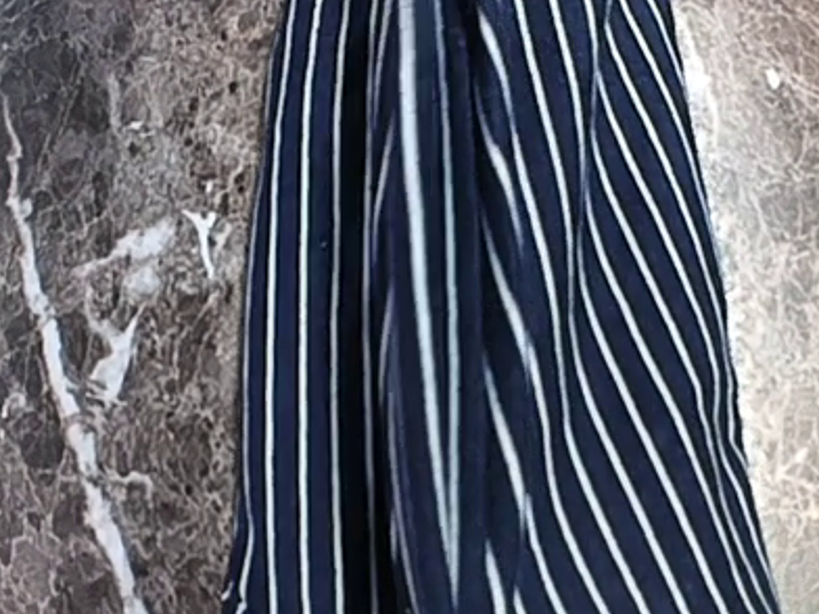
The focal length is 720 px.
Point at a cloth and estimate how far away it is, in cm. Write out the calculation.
Location: (519, 26)
Edges: (245, 346), (717, 270)
Apparent span = sqrt((717 - 245)**2 + (346 - 270)**2) = 478 px
Actual span ~ 10.3 cm
Depth = focal length * actual span / apparent span = 720 * 10.3 / 478 = 15.5 cm
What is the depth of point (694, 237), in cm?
14.6
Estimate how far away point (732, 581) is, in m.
0.136
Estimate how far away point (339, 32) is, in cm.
15.7
